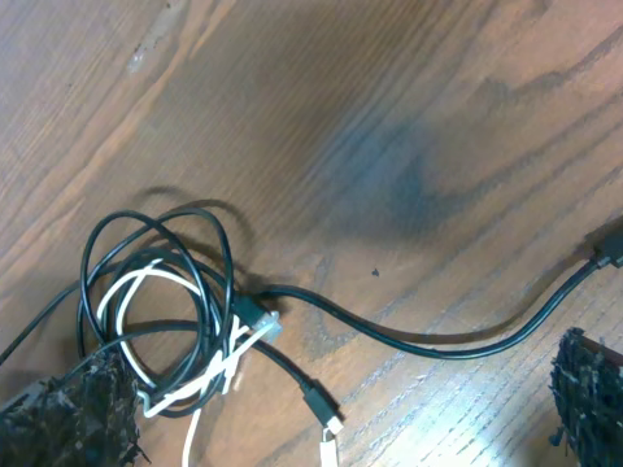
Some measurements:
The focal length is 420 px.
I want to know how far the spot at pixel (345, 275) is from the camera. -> ~243mm
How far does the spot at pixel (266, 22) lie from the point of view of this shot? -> ~286mm
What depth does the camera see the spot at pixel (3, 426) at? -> ~68mm
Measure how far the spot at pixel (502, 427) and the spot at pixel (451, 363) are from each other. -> ~38mm
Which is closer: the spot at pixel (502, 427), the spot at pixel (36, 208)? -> The spot at pixel (502, 427)
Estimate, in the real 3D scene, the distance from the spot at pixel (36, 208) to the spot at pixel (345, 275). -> ~274mm
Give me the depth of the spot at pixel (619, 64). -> ~200mm
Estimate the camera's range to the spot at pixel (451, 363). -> ~215mm
